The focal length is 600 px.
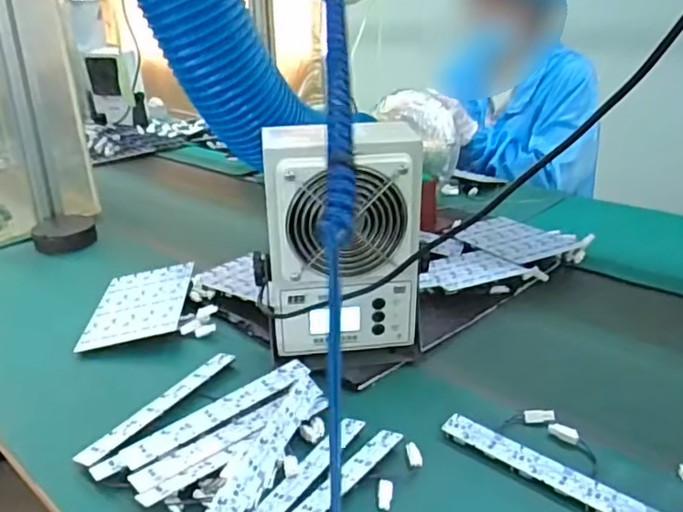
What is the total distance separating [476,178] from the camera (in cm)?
132.4

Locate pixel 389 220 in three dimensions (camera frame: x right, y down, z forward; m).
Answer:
(0.047, -0.034, 0.584)

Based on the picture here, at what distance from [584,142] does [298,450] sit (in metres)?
1.122

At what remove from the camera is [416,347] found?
2.192ft

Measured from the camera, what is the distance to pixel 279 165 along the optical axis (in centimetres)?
55.4

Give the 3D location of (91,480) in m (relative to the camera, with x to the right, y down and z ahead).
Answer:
(-0.211, 0.190, 0.511)

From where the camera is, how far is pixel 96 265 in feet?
3.288

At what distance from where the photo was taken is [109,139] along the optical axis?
1681 millimetres

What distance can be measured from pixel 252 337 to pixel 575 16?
1155 mm

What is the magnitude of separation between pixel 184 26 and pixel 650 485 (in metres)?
0.641

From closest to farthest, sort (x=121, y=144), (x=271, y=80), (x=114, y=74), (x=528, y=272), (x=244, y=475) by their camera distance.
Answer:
(x=244, y=475) → (x=271, y=80) → (x=528, y=272) → (x=121, y=144) → (x=114, y=74)

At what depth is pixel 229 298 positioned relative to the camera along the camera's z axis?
79.2cm

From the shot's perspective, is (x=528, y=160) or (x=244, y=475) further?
(x=528, y=160)

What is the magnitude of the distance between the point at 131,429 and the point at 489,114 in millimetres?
1210

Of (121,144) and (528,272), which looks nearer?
(528,272)

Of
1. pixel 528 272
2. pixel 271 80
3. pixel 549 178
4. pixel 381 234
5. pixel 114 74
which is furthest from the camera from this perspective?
pixel 114 74

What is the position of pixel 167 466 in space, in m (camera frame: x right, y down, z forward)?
(-0.146, 0.178, 0.509)

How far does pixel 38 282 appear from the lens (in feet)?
3.145

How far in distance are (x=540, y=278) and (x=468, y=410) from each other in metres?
0.335

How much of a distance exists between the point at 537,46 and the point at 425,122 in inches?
21.20

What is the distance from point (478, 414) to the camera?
57.6 cm

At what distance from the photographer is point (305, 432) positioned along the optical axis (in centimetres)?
55.4

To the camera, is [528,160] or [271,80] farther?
[528,160]
